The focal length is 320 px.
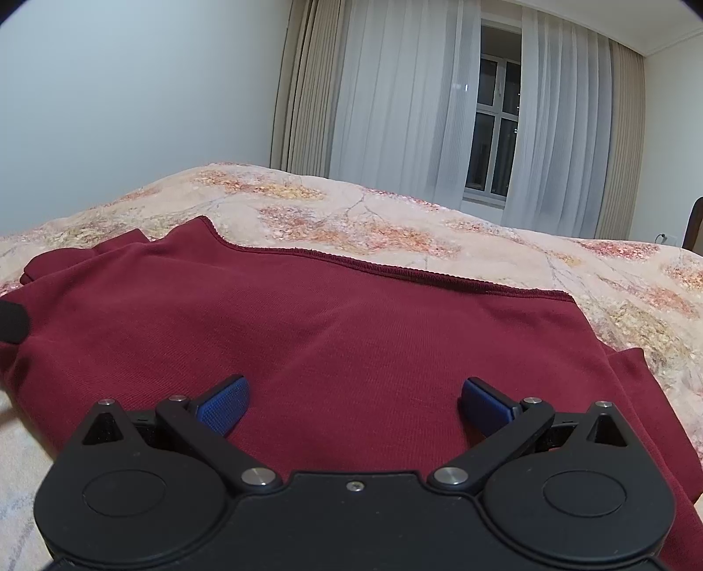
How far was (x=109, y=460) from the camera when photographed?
0.161ft

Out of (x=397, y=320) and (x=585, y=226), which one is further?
(x=585, y=226)

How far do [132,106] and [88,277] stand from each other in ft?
5.439

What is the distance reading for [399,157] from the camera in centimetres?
247.5

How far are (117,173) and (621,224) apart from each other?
11.603 ft

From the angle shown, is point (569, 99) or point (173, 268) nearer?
point (173, 268)

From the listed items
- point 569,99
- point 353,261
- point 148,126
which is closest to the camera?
point 353,261

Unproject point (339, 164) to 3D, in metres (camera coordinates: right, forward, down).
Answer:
(-0.133, 2.605, -1.155)

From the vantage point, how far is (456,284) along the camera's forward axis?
0.902 ft

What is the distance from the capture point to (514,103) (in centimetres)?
265.0

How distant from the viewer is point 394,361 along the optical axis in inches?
7.01

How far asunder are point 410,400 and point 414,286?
0.452ft

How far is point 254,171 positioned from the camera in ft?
2.367

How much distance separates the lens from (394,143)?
2.442 m

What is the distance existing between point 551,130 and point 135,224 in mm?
2823

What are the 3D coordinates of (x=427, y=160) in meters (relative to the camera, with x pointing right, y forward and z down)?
(0.573, 2.426, -1.131)

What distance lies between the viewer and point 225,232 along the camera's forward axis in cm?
39.8

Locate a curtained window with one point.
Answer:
[494, 128]
